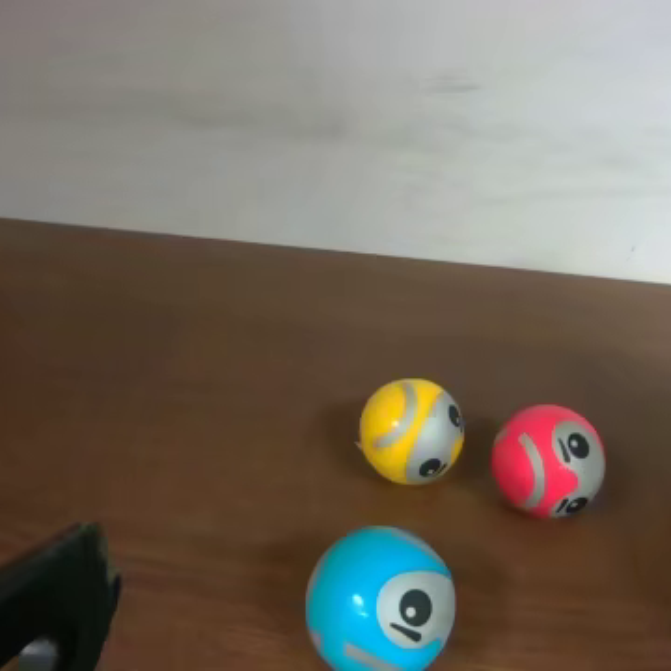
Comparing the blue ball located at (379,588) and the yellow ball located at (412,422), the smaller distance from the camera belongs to the blue ball.
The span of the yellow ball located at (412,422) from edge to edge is 5.6 cm.
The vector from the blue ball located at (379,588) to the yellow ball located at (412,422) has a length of 11.1 cm.
